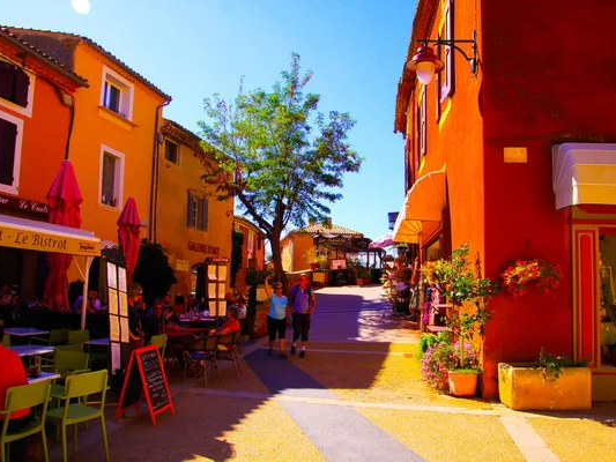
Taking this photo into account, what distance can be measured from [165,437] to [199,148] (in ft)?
54.6

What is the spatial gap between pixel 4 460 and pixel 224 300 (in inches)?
317

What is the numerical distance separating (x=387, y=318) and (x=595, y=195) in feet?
40.3

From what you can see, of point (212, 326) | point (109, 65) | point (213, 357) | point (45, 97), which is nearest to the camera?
point (213, 357)

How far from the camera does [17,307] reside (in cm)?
1016

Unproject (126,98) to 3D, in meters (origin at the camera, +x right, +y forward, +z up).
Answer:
(-5.78, 16.67, 4.21)

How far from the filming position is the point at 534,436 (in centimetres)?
579

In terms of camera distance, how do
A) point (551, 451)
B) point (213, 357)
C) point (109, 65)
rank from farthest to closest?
point (109, 65) > point (213, 357) > point (551, 451)

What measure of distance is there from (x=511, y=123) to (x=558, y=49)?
1.30 metres

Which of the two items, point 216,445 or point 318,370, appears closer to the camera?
point 216,445

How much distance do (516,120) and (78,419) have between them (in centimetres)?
667

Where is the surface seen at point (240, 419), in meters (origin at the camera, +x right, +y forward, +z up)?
(-0.80, 6.26, -2.25)

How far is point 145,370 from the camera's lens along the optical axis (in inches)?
239

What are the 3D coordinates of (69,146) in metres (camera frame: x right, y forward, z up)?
(-6.34, 13.91, 2.26)

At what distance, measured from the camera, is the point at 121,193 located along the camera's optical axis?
1617 cm

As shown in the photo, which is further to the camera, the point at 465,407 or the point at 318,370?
the point at 318,370

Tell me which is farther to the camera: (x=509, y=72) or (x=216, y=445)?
(x=509, y=72)

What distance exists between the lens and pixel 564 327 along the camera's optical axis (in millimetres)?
7361

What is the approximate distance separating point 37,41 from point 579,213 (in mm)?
14344

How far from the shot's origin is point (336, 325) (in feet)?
54.2

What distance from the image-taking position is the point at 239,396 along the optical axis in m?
7.46

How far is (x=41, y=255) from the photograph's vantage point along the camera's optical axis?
13.4 metres

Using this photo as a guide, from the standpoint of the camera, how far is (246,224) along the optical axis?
3345 centimetres
